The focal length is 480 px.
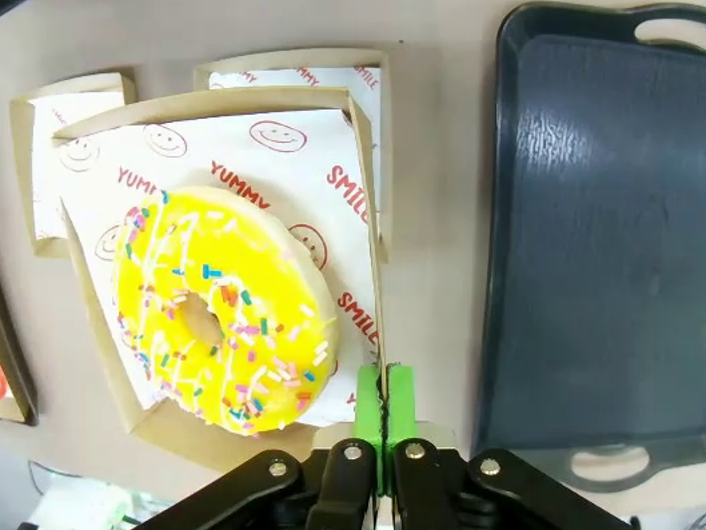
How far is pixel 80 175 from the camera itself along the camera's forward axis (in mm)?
159

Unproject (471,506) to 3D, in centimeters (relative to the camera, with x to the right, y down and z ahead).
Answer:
(2.5, 5.2, 9.3)

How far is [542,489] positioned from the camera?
0.282ft

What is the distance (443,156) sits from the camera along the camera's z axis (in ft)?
1.08

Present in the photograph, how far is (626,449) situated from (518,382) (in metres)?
0.15

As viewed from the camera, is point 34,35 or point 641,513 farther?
point 641,513

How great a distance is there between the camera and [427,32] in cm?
29.9

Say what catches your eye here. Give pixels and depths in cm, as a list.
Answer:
- yellow sprinkled donut (223, 321): 15.2 cm

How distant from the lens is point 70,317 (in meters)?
0.43

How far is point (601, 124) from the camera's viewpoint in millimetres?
297

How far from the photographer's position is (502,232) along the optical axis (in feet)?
1.07

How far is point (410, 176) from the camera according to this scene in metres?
0.34

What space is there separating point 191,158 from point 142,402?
118mm

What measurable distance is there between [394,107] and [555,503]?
0.29 meters

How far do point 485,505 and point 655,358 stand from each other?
1.172 feet

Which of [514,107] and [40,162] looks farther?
[40,162]

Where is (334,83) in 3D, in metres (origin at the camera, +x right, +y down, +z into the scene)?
(-0.014, -0.123, 0.315)

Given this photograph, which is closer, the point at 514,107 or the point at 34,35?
the point at 514,107
